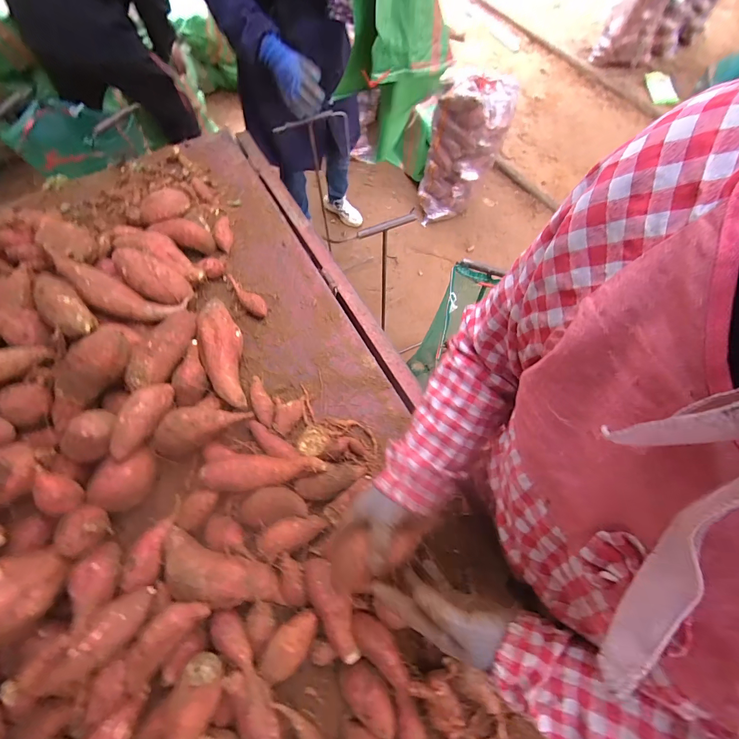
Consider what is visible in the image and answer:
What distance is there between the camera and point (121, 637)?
48.4 centimetres

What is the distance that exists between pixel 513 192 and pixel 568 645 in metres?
2.150

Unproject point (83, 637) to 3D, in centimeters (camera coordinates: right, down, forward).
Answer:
(-37.9, 35.5, 46.4)

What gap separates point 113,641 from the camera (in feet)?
1.566

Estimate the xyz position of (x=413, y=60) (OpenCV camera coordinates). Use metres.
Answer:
(0.117, -0.823, 0.933)

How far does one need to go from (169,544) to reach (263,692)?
0.829 ft

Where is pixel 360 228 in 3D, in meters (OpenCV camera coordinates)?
(-0.050, -0.799, 1.986)

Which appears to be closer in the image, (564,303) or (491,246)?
(564,303)

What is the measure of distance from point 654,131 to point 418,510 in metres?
0.390

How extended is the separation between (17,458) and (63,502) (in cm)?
9.3

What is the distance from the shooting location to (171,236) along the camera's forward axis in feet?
2.631

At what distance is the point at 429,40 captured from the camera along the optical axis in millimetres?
907

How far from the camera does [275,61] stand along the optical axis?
3.114 feet

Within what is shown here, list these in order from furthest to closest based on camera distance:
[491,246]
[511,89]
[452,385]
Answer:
[491,246]
[511,89]
[452,385]

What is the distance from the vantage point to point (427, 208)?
6.138ft

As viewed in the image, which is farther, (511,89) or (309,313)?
(511,89)

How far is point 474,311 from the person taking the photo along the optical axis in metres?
0.420

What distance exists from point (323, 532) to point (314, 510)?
42 millimetres

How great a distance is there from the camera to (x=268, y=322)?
784 mm

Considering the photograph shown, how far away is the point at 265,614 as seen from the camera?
531 mm

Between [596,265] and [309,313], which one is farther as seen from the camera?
[309,313]

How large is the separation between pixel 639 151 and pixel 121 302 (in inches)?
30.81

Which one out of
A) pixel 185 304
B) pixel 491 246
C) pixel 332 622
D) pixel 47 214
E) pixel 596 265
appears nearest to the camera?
pixel 596 265
